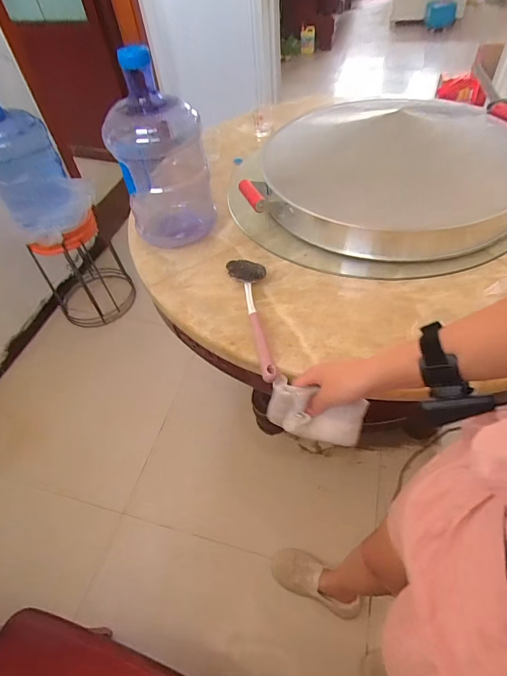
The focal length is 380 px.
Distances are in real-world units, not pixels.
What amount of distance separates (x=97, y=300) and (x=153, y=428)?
27.49 inches

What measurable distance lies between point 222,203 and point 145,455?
36.65 inches

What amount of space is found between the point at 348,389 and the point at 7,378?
65.09 inches

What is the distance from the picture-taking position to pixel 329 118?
1.085m

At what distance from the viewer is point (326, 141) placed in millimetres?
934

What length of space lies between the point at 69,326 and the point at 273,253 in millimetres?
1283

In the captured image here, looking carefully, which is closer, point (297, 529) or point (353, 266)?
point (353, 266)

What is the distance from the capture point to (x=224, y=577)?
3.970 ft

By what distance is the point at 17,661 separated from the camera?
2.332ft

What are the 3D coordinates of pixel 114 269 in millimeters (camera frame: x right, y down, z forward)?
(-707, -348, 1942)

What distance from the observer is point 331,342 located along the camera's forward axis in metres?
0.700

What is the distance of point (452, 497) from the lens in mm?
344

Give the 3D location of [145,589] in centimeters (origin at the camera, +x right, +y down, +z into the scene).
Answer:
(-33.2, 77.0, 117.0)

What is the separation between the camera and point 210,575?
3.950 feet

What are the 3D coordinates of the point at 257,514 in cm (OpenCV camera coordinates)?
(1.3, 57.5, 124.9)

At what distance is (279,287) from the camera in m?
0.811

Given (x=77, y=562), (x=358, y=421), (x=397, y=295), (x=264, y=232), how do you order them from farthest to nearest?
(x=77, y=562) → (x=264, y=232) → (x=397, y=295) → (x=358, y=421)

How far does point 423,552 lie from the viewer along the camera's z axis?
0.365 m

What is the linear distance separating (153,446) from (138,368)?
407 millimetres

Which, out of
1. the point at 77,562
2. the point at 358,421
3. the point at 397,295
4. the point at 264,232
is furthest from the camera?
the point at 77,562

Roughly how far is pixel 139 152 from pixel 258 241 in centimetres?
30.9

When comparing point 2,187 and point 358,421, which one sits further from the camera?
point 2,187

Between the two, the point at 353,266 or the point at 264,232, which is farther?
the point at 264,232
